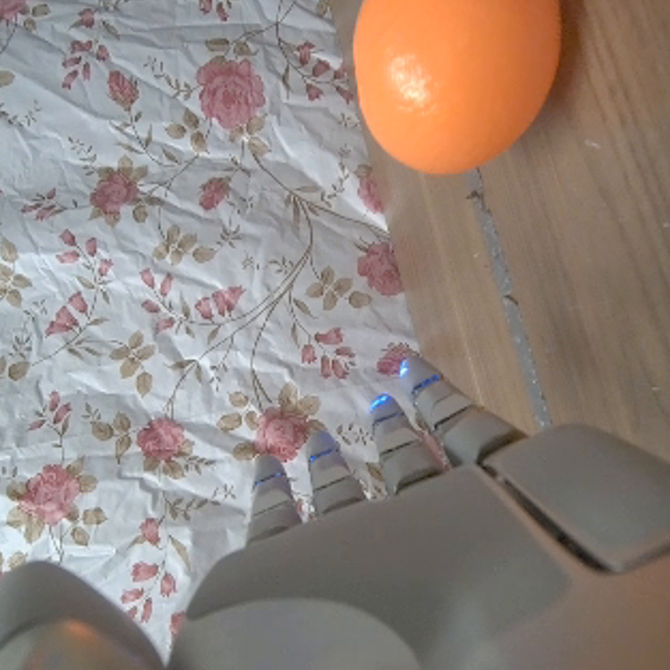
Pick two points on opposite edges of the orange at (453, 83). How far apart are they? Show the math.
Real span ≈ 6.6 cm
Opposite edges: (358, 83), (551, 83)
Apparent span = 551 - 358 = 193 px
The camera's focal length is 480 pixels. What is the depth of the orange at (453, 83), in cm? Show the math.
Distance from the camera = focal length * real span / apparent span = 480 * 6.6 / 193 = 16.4 cm
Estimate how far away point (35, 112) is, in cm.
57.5
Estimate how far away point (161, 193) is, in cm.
55.8
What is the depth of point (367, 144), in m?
0.544
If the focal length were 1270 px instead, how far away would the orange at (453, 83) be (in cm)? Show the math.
Distance from the camera = focal length * real span / apparent span = 1270 * 6.6 / 193 = 43.4 cm
